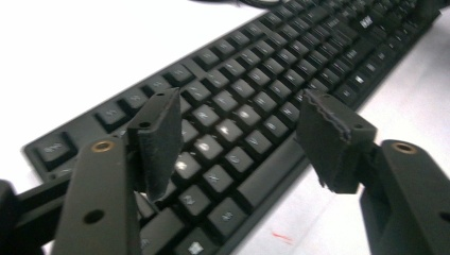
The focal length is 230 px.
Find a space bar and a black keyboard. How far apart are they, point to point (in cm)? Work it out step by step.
Space bar: pixel (255, 188), depth ≈ 14.2 cm
Black keyboard: pixel (327, 45), depth ≈ 21.6 cm
Gap across the image ≈ 13.9 cm
Depth gap = 21.6 - 14.2 = 7.4 cm
Straight-line distance = √(gap across the image² + depth gap²) = √(13.9² + 7.4²) = 15.7 cm
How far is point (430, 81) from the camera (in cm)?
24.2
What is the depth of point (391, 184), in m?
0.062
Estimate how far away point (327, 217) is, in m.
0.157
